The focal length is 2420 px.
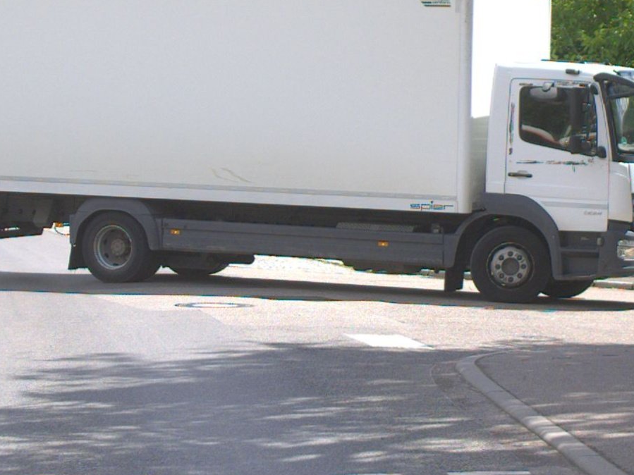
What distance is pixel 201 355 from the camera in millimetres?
17722

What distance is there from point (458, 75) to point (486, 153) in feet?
2.91

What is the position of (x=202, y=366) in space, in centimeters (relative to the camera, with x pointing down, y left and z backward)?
(88, 79, -1666)

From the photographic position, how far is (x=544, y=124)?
88.9ft

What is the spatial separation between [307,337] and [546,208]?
670 cm

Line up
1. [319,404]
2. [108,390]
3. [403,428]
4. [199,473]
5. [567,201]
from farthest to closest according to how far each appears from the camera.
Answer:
[567,201]
[108,390]
[319,404]
[403,428]
[199,473]

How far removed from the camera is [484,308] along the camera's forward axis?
25.1m

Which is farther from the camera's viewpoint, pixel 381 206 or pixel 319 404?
pixel 381 206

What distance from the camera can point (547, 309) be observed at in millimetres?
25049

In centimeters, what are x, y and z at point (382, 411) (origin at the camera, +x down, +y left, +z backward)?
(98, -37, -1371)

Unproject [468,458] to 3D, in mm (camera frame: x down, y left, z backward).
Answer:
(1051, -725, -11611)

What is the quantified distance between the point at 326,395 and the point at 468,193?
37.7 feet

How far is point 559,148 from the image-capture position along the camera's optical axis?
26999 millimetres

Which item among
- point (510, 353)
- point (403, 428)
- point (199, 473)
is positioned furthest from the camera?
point (510, 353)

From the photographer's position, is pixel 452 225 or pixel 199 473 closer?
pixel 199 473

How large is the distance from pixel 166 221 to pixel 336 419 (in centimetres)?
1466

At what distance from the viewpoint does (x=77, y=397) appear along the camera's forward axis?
14600 mm

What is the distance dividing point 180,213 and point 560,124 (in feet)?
15.1

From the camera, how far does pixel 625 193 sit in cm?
2543

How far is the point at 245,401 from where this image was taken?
14455mm

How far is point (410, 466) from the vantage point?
37.3 ft

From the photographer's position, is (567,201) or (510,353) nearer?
(510,353)

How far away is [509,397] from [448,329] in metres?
6.98
